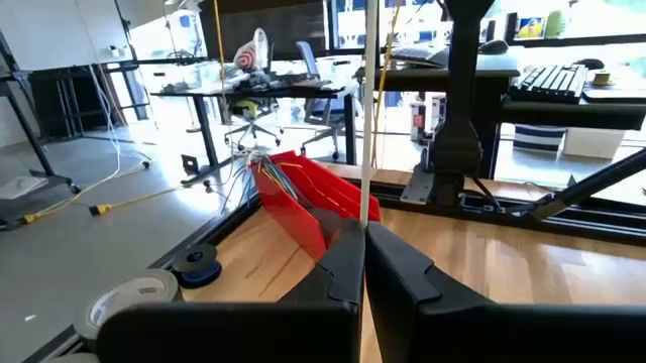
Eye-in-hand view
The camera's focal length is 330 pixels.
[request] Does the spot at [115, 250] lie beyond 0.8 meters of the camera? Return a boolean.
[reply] true
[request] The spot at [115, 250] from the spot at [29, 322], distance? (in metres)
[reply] 0.46
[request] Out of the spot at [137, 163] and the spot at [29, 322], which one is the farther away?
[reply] spot at [137, 163]
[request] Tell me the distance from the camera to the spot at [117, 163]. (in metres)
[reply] 2.82
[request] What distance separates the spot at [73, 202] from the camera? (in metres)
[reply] 2.32
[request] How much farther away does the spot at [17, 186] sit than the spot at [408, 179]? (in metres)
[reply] 1.79
